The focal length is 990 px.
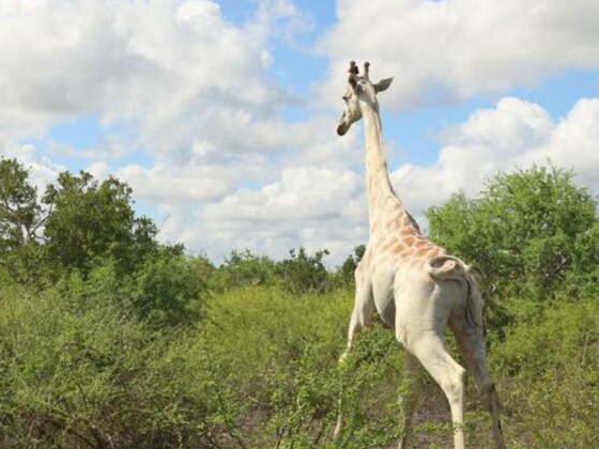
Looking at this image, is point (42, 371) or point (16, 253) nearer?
point (42, 371)

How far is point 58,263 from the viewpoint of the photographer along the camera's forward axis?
1378 cm

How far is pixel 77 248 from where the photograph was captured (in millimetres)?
13872

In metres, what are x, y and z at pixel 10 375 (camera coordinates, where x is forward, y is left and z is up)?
(7.95, 2.24, -1.18)

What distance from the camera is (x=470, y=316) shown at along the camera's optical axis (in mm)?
7718

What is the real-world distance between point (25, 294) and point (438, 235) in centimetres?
738

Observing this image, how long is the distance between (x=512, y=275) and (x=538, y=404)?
615 cm

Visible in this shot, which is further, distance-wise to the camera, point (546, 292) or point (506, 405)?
point (546, 292)

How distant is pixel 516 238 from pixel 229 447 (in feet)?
27.8

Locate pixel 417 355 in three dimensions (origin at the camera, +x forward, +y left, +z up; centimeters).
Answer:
(752, -90, -100)

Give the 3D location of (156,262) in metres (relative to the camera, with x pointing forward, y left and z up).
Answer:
(13.40, 1.88, -0.51)

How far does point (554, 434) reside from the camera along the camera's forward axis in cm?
851

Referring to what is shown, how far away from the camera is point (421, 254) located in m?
7.84

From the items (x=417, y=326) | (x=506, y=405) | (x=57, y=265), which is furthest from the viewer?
(x=57, y=265)

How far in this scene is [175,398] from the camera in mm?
8068

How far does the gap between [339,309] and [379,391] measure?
5.24 metres

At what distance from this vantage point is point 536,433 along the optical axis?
874 centimetres

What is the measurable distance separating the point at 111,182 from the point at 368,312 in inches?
261

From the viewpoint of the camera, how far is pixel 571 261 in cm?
1536

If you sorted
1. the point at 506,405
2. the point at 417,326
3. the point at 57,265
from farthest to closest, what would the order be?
the point at 57,265 > the point at 506,405 > the point at 417,326

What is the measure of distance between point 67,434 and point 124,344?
3.48 ft

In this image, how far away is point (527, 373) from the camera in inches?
457

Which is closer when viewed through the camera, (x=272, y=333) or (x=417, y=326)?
(x=417, y=326)
